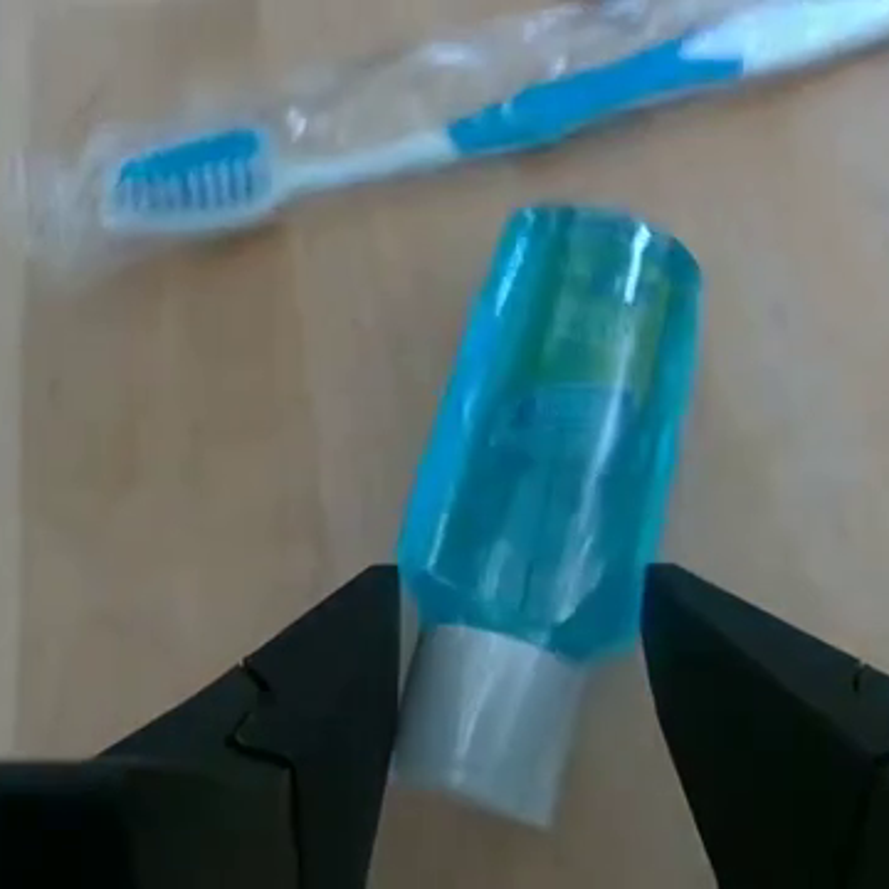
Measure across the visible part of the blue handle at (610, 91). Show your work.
Real span ≈ 5.3 cm
Opposite edges: (455, 143), (708, 59)
Span in the image = √((708 - 455)² + (143 - 59)²) = 267 px
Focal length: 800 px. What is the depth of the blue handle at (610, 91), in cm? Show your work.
Depth = focal length × real span / span in the image = 800 × 5.3 / 267 = 15.9 cm
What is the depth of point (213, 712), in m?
0.07
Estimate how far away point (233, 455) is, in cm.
12.7
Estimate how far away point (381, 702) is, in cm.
9.0
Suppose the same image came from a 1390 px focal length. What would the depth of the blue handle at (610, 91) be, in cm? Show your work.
Depth = focal length × real span / span in the image = 1390 × 5.3 / 267 = 27.6 cm
